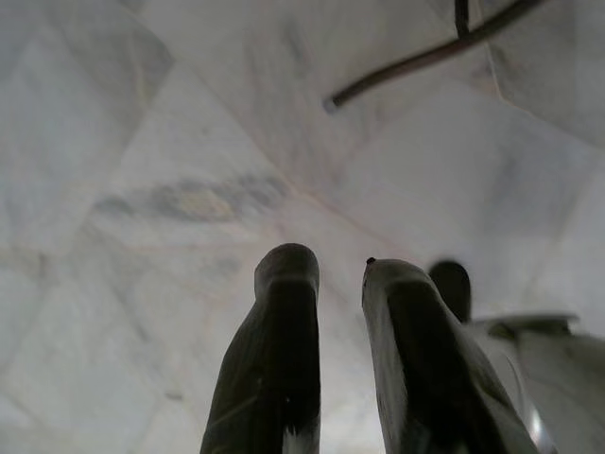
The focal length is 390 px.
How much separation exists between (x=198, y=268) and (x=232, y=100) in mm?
318

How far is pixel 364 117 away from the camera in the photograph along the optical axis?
2.206 feet

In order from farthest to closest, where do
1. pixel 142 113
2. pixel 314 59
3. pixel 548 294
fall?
pixel 142 113, pixel 314 59, pixel 548 294

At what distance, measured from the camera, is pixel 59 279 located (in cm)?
79.0

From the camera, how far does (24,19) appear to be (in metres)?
0.886

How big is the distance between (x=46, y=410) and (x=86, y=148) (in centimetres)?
54.4

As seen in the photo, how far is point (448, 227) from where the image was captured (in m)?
0.640

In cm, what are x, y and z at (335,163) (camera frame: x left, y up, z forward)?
(-5.1, 10.8, 67.8)

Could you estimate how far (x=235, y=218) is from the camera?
0.708 metres

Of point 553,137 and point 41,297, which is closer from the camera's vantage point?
point 553,137

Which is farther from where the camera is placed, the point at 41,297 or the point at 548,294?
the point at 41,297

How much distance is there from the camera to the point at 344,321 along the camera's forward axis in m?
0.665

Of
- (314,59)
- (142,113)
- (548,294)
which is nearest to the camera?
(548,294)

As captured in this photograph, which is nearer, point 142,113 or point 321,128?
point 321,128

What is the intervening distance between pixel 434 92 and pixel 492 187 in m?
0.187

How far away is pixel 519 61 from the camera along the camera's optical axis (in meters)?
0.636

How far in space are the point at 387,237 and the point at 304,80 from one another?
31.5cm

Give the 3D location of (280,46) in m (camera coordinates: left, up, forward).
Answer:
(0.047, 0.327, 0.711)

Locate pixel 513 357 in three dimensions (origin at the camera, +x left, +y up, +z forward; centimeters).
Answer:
(-15.2, -9.8, 28.3)

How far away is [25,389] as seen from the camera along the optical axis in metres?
0.794

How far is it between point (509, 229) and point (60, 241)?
858 mm

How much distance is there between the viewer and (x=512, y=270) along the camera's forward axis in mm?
619

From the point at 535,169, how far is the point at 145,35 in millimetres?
805
